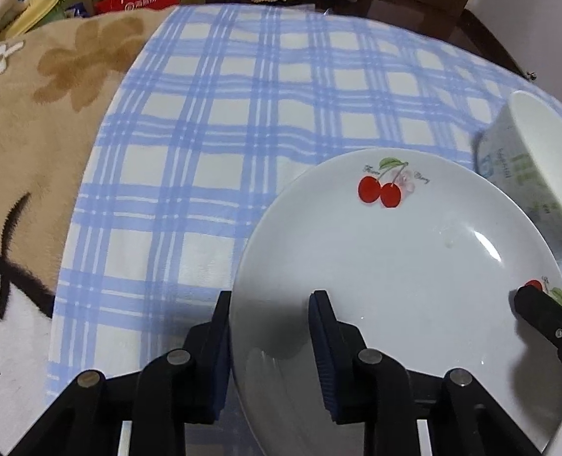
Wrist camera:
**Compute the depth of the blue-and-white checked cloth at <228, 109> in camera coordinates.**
Its depth is about 21.0cm.

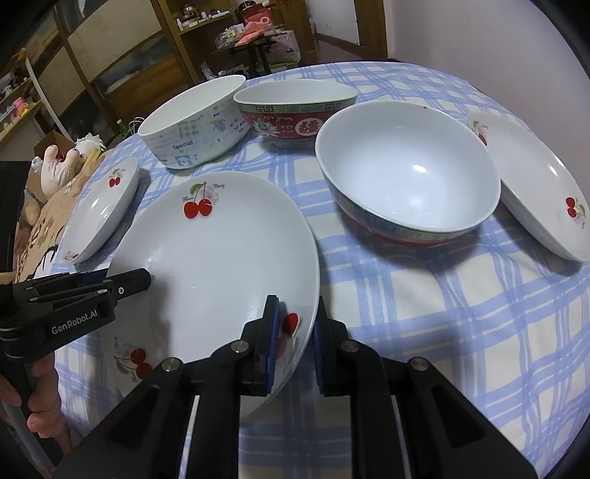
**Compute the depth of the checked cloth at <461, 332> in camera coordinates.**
Its depth is about 9.5cm.

